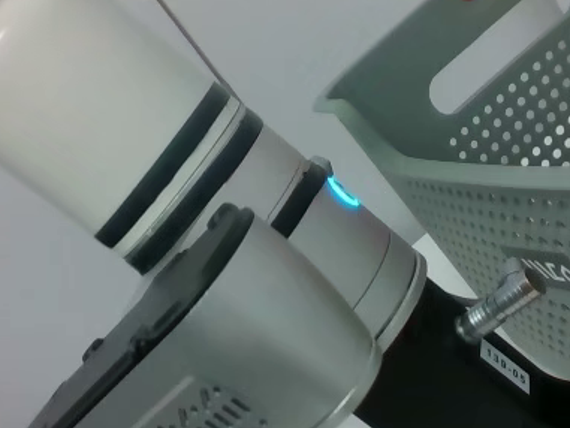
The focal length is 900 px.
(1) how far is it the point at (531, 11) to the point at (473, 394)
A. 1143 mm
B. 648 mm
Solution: B
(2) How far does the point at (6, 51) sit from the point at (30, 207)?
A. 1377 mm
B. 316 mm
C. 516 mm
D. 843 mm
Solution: C
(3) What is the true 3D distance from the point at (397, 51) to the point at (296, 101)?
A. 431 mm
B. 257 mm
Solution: B
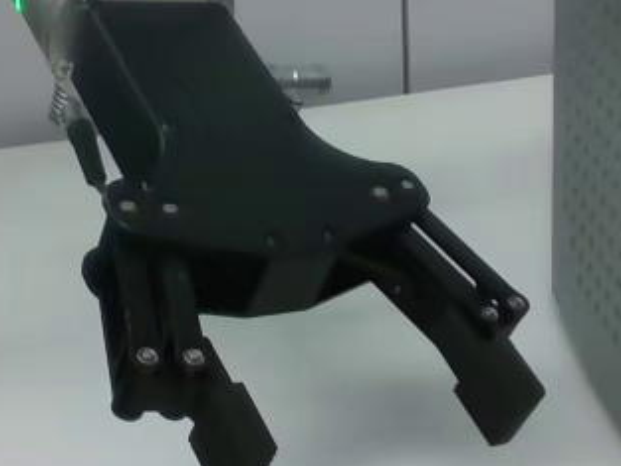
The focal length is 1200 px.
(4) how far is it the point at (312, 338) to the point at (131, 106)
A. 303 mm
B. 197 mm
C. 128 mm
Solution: B
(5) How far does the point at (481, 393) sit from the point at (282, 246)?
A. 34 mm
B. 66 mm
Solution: B
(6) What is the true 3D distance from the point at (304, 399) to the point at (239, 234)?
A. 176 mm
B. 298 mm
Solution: A
